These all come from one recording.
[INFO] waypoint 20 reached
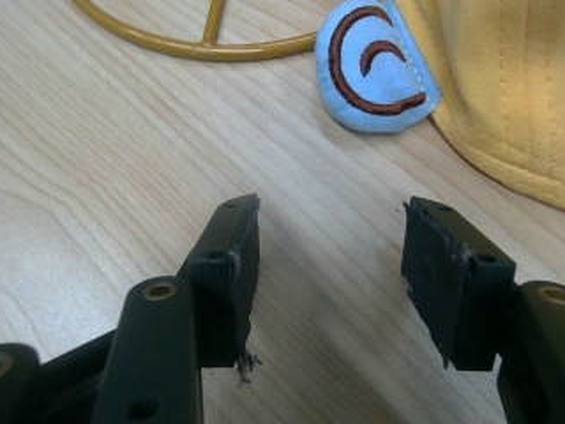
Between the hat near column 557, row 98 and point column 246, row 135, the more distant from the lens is point column 246, row 135.
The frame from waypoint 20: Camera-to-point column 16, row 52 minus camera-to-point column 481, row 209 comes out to 1 inch.
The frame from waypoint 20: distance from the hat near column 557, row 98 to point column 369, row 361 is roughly 3 inches
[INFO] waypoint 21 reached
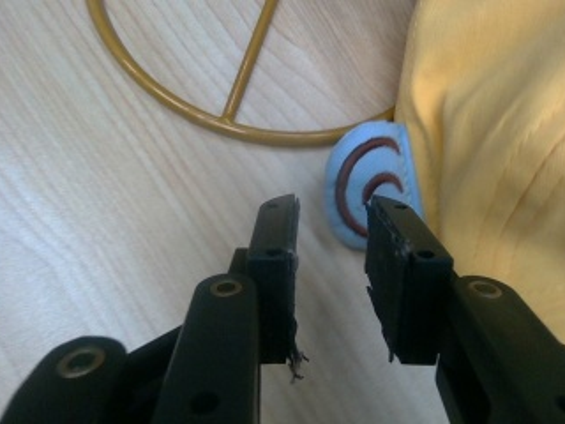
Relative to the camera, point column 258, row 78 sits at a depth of 6 inches.
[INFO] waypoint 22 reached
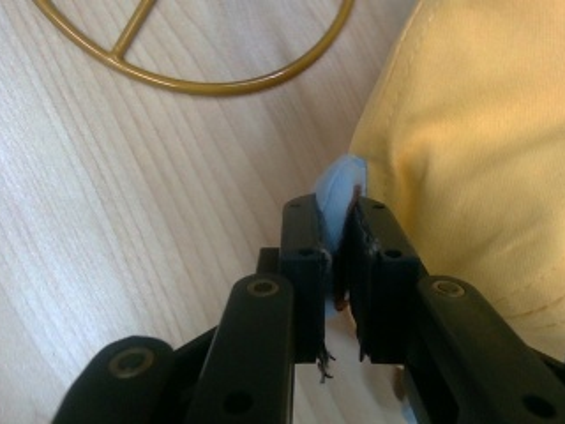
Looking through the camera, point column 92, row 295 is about 6 inches away.
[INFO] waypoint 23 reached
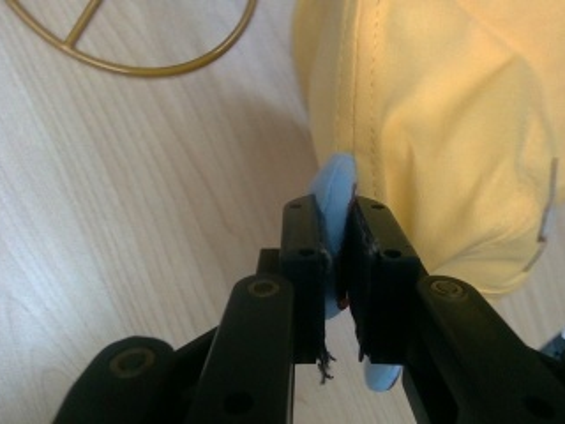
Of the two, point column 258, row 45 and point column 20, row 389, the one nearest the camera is point column 20, row 389.
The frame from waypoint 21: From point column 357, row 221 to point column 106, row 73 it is 4 inches.
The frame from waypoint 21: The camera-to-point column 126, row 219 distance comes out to 5 inches.
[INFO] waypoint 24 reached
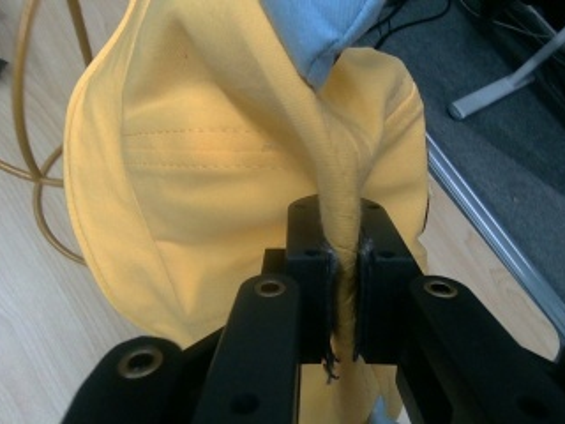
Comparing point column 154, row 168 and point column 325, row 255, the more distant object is point column 154, row 168.
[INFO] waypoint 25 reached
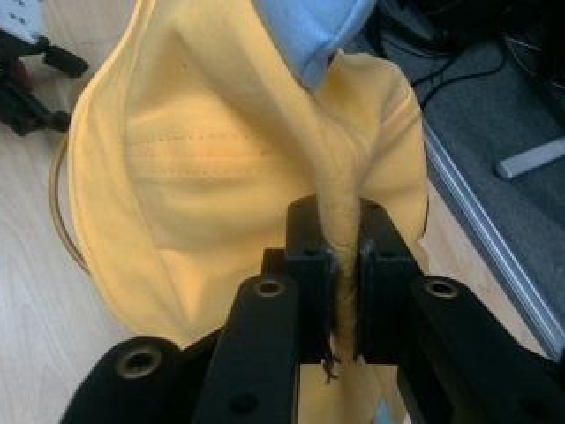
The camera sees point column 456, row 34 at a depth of 62 inches.
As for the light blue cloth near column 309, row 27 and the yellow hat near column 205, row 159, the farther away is the yellow hat.
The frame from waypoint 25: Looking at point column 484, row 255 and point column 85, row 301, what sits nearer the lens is point column 85, row 301.
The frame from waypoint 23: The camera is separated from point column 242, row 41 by 10 inches.
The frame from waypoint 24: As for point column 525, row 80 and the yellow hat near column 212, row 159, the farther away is point column 525, row 80.
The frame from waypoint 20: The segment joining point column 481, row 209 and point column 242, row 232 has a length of 3 inches.
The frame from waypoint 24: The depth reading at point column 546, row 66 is 64 inches.
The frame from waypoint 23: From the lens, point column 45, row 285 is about 9 inches away.
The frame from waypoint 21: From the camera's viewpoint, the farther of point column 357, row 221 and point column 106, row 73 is point column 106, row 73.
